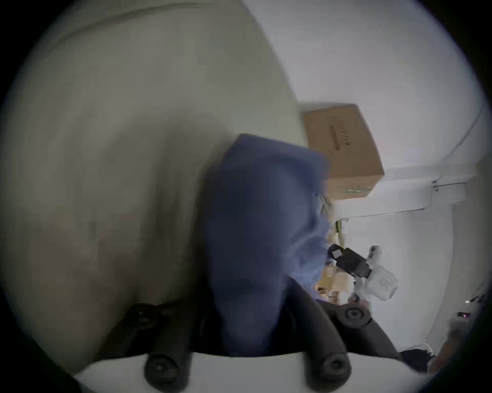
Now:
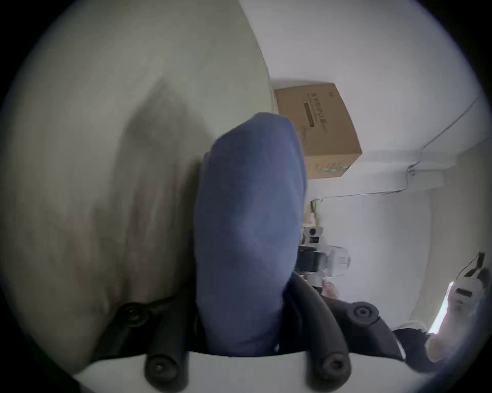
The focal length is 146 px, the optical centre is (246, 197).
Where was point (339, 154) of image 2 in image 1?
[362, 175]
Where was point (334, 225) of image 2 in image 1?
[358, 244]
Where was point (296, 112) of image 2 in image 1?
[322, 135]
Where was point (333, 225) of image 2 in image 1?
[358, 245]
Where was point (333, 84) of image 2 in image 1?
[355, 104]
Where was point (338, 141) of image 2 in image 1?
[361, 163]
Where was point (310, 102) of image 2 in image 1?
[334, 125]
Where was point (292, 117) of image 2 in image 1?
[319, 140]
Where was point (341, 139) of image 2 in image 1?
[364, 161]
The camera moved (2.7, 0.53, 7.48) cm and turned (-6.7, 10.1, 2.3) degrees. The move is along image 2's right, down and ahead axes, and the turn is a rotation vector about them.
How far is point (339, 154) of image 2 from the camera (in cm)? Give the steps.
Same point in image 1: (362, 175)
Lens distortion: too large to triangulate
Estimated depth ≈ 70.9 cm
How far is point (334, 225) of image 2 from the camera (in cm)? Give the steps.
Same point in image 1: (358, 244)
Lens distortion: too large to triangulate
Estimated depth ≈ 298.9 cm
